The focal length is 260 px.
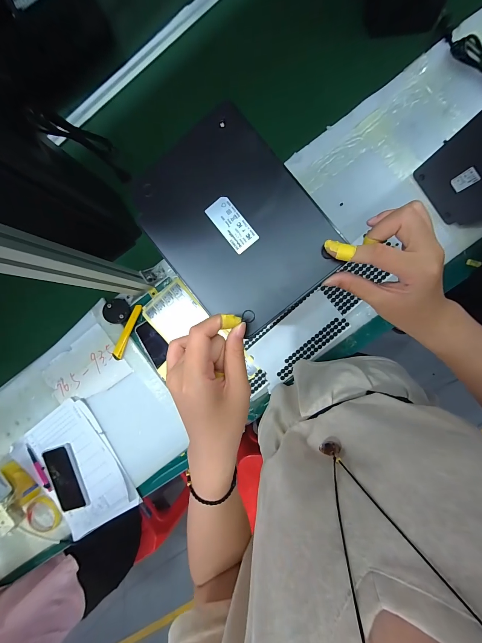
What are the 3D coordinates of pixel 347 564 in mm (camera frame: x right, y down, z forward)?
(72, 163, 177)

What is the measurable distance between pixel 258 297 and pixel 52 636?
104.5cm

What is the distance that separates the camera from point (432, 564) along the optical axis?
6.17 inches

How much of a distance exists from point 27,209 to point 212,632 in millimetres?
537

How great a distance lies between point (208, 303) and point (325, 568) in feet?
0.719

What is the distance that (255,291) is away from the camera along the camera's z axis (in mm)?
251

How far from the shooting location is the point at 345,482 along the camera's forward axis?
0.759 feet

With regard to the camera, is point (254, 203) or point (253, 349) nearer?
point (254, 203)

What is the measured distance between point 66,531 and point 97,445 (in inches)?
9.20

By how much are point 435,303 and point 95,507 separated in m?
0.838

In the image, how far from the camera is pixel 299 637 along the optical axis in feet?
0.519

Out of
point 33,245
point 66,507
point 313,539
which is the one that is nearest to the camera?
point 313,539

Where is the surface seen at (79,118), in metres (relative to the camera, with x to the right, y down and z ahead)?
(-0.391, -0.490, 0.634)

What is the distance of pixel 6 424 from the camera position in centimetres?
69.5

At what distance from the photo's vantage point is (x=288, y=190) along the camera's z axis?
24.4 cm

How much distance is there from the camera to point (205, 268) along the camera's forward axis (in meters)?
0.254

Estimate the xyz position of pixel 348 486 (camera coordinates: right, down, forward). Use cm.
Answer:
(9.2, 14.1, 22.6)

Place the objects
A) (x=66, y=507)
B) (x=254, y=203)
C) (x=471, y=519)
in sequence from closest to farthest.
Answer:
(x=471, y=519) → (x=254, y=203) → (x=66, y=507)

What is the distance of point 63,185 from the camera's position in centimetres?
43.0

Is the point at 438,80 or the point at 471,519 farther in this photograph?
the point at 438,80

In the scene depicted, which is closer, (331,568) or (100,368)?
(331,568)

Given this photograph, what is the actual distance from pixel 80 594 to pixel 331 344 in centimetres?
95.6

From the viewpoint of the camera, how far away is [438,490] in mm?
180
